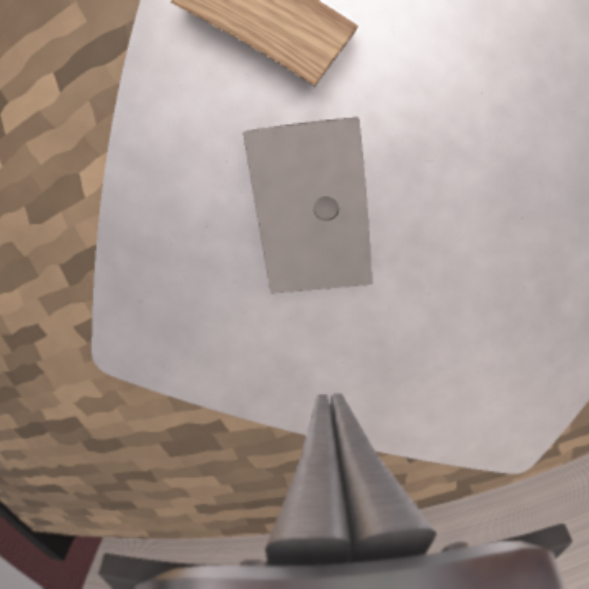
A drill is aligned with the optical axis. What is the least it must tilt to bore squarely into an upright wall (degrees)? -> 62°
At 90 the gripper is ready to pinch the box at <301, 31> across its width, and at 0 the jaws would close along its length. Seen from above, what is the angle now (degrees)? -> 36°
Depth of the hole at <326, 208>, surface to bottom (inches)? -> 0.2in
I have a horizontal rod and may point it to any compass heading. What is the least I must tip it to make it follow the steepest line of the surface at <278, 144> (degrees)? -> 0°
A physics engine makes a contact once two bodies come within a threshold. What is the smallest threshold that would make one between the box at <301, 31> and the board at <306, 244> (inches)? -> 0.8in
